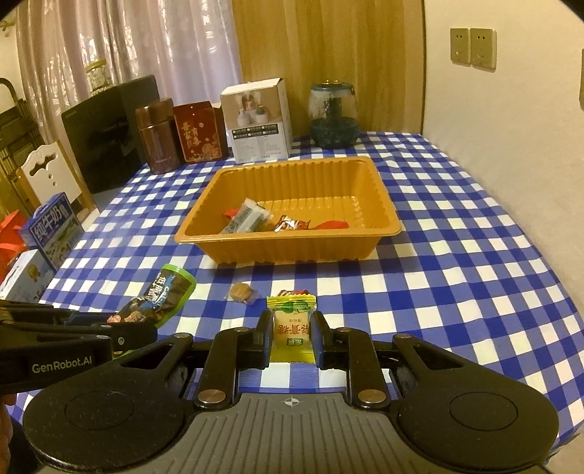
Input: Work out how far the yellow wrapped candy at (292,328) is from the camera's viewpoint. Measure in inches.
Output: 5.4 in
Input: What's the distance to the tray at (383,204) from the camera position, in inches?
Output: 12.7 in
